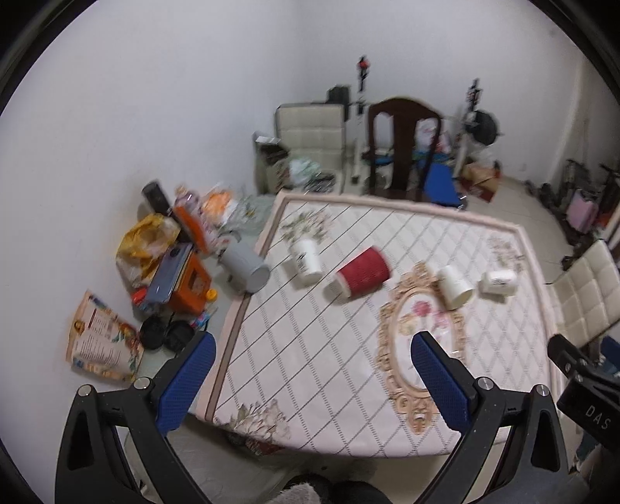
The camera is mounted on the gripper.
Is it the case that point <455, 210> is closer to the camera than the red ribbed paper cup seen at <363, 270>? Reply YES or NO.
NO.
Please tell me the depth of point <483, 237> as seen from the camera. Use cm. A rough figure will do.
Roughly 62 centimeters.
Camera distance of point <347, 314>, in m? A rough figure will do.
Roughly 0.51 meters.
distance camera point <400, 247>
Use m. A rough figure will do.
Looks like 0.61 meters.
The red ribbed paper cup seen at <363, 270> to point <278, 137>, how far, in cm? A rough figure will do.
Somewhere around 119 centimeters.
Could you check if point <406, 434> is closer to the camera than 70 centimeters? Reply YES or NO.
YES.
